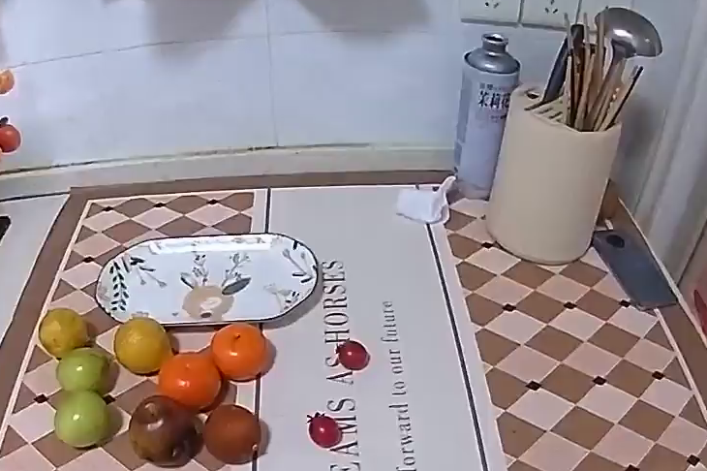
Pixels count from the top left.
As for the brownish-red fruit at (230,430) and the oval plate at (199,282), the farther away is the oval plate.
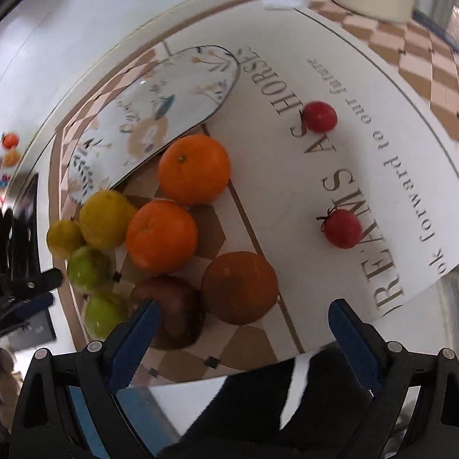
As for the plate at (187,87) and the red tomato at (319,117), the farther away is the plate.
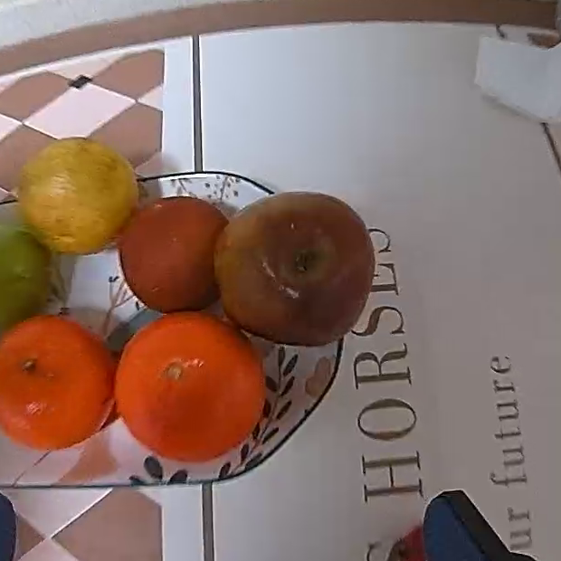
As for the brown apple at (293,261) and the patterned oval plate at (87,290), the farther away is the patterned oval plate.
